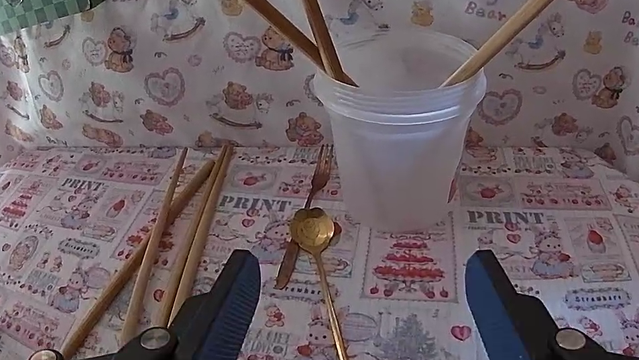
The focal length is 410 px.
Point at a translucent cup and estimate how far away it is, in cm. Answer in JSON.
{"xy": [398, 129], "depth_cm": 20.3}
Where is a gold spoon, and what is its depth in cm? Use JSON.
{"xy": [313, 226], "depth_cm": 25.4}
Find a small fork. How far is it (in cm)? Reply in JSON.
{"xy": [320, 178], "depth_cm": 30.5}
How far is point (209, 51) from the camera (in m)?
0.288
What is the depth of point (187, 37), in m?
0.280
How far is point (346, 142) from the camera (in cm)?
22.7
